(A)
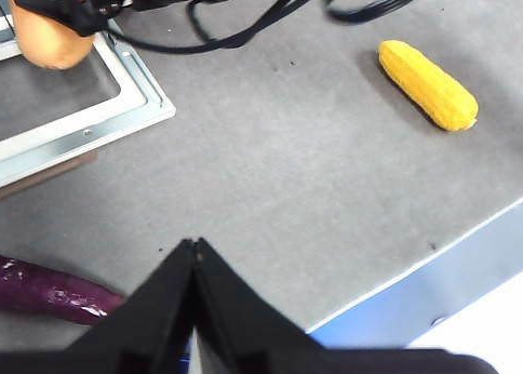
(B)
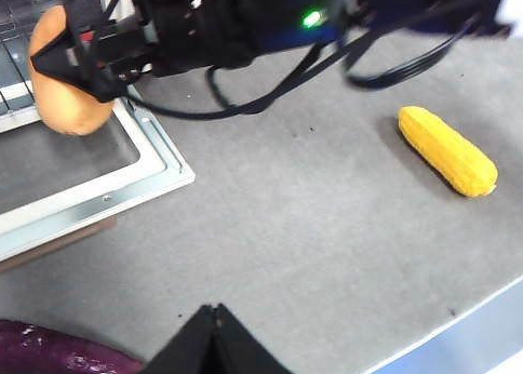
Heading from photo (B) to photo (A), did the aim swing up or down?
down
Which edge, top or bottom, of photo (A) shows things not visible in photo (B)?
bottom
